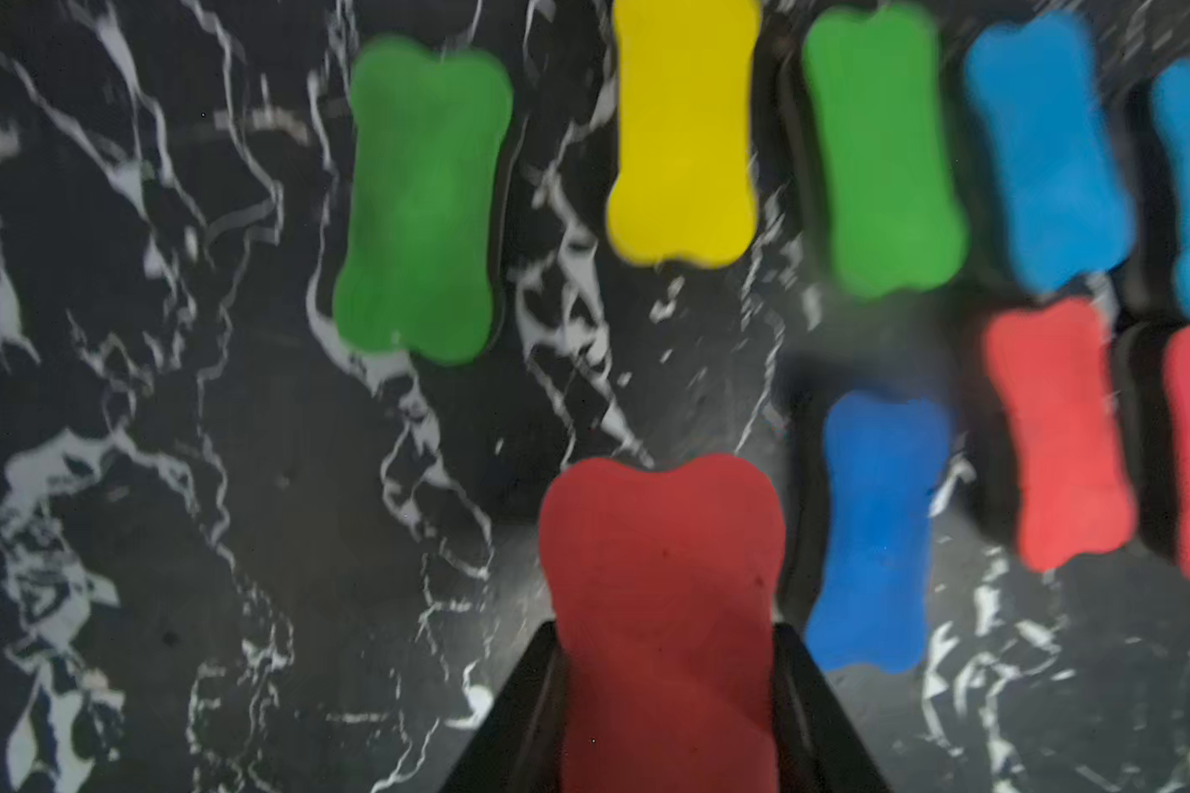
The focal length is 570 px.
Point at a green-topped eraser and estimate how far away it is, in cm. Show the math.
Pixel: (415, 290)
Opposite edges: (352, 195), (500, 206)
Size in the image = √((500 − 352)² + (206 − 195)²) = 148 px
Physical size ≈ 3.4 cm
Distance from the camera = focal length × physical size ÷ size in the image = 570 × 3.4 ÷ 148 = 13.1 cm
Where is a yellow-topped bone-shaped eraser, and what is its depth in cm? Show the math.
Pixel: (682, 209)
Opposite edges: (620, 110), (749, 114)
Size in the image = √((749 − 620)² + (114 − 110)²) = 129 px
Physical size ≈ 3.4 cm
Distance from the camera = focal length × physical size ÷ size in the image = 570 × 3.4 ÷ 129 = 15.0 cm
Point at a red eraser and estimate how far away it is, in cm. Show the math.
Pixel: (665, 548)
Opposite edges: (566, 653), (772, 653)
Size in the image = 772 − 566 = 206 px
Physical size ≈ 3.0 cm
Distance from the camera = focal length × physical size ÷ size in the image = 570 × 3.0 ÷ 206 = 8.3 cm
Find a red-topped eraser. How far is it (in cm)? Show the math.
Pixel: (1043, 347)
Opposite edges: (1039, 311), (1083, 552)
Size in the image = √((1083 − 1039)² + (552 − 311)²) = 245 px
Physical size ≈ 6.7 cm
Distance from the camera = focal length × physical size ÷ size in the image = 570 × 6.7 ÷ 245 = 15.6 cm
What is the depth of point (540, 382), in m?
0.162
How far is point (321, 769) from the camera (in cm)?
15.6
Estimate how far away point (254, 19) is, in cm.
15.1
